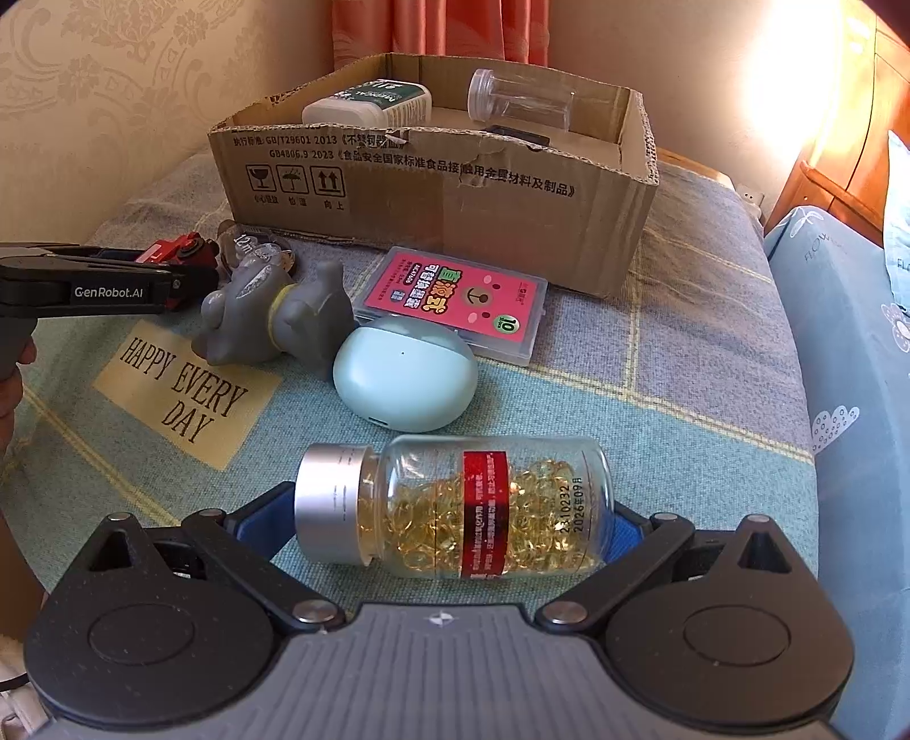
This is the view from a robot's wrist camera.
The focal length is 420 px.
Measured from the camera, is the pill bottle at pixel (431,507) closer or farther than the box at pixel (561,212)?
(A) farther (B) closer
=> (B) closer
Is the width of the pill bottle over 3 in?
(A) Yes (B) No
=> (B) No
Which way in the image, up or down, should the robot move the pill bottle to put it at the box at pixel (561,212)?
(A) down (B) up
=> (B) up
